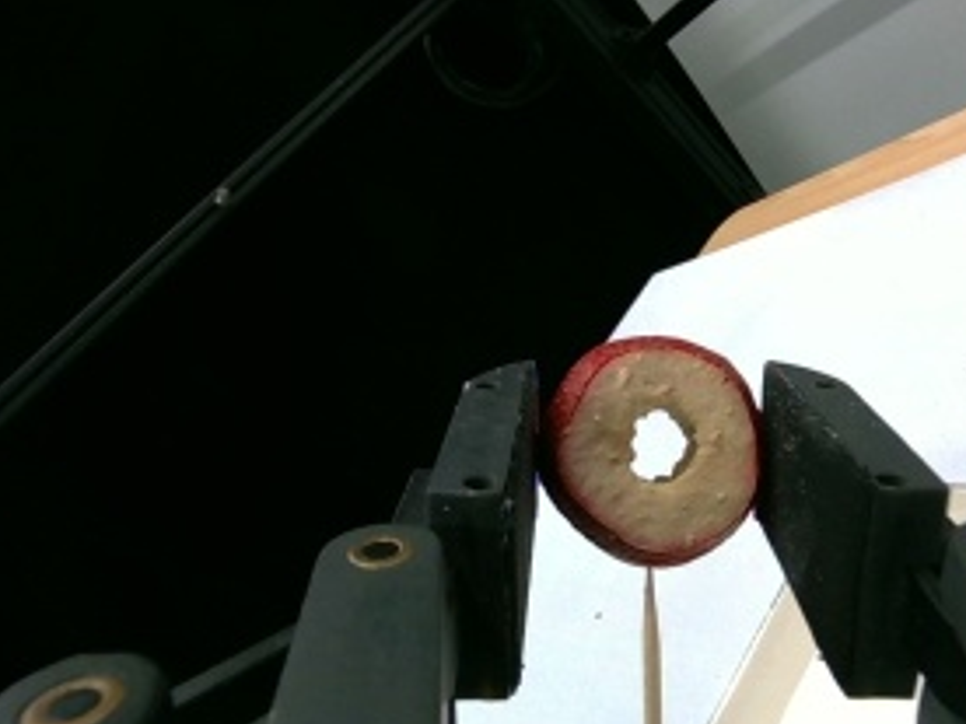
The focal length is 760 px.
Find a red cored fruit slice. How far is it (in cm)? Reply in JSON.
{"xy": [659, 519], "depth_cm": 8.1}
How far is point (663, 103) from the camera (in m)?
1.475
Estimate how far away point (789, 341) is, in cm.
39.2
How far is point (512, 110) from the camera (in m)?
1.383
